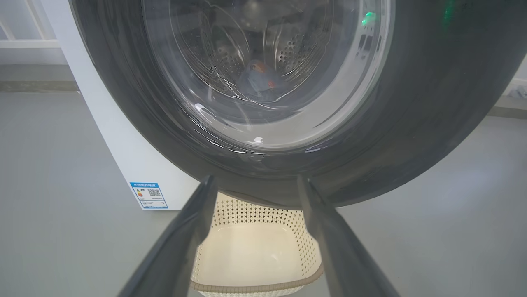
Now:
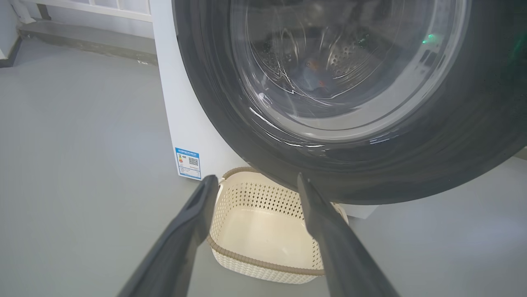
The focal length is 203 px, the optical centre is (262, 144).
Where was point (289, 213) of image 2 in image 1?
[268, 220]
